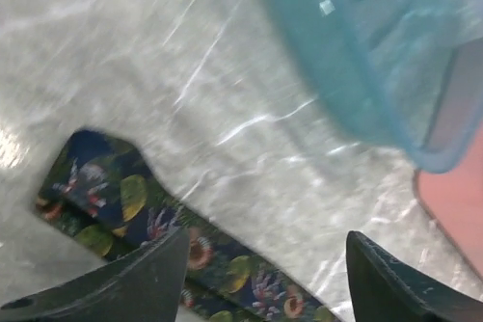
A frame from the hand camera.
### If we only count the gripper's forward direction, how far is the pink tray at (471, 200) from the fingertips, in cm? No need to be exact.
14 centimetres along the approach axis.

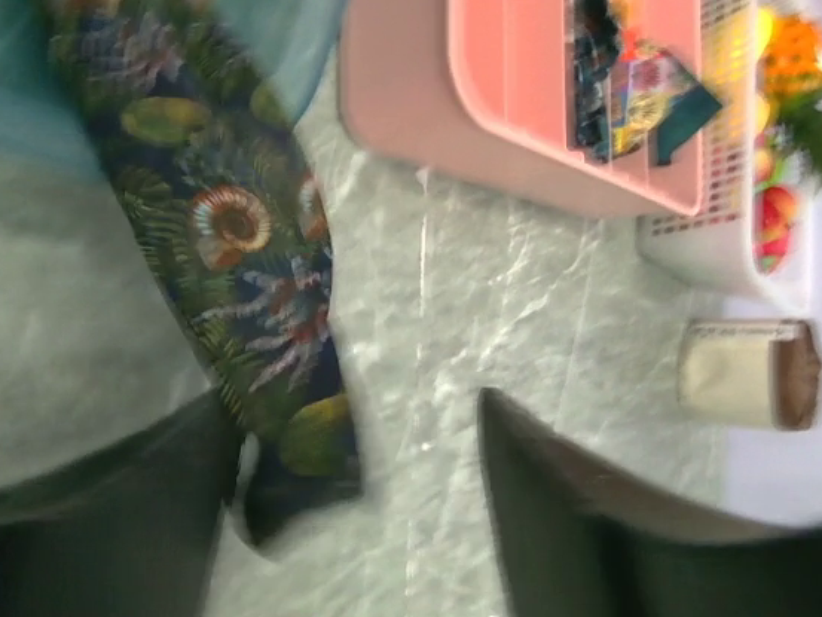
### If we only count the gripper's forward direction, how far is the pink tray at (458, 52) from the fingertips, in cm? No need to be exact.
16 centimetres along the approach axis.

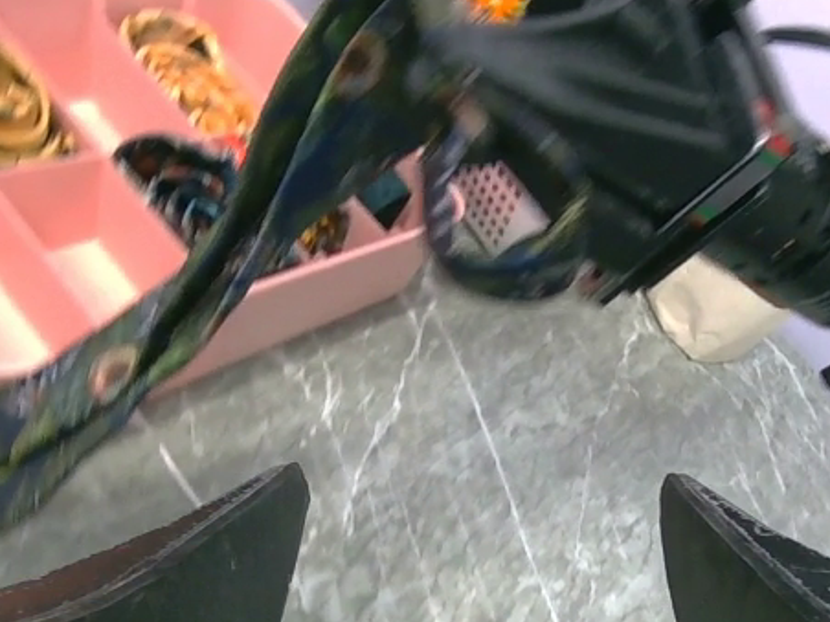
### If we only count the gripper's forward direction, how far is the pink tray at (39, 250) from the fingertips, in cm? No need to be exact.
17 centimetres along the approach axis.

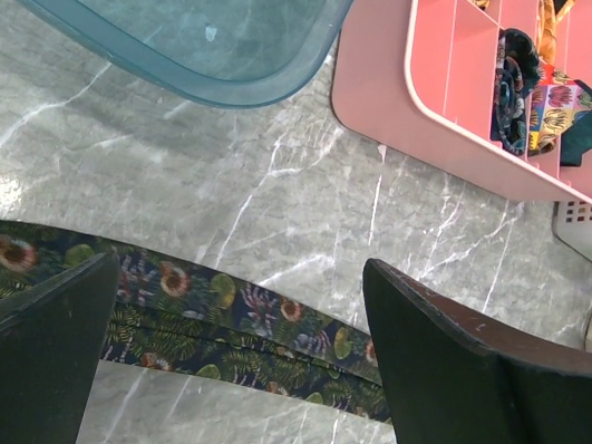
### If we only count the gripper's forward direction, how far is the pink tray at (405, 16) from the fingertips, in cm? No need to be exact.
20 centimetres along the approach axis.

